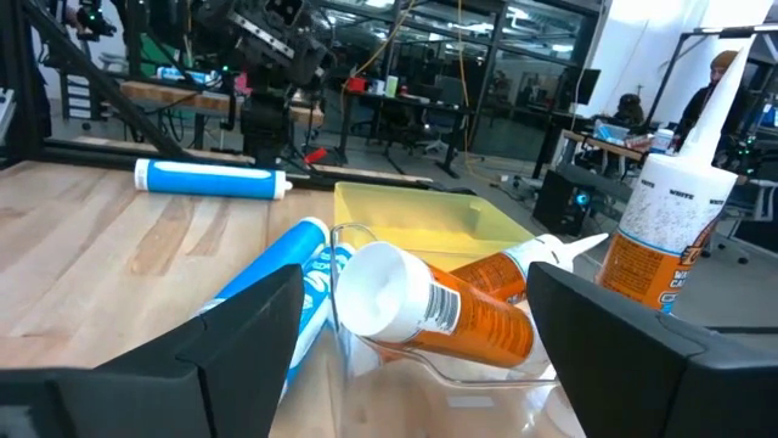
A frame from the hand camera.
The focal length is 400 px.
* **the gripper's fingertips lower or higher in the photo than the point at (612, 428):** higher
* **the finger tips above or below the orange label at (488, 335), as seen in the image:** above
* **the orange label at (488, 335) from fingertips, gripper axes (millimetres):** right 48, then down 90, then forward 93
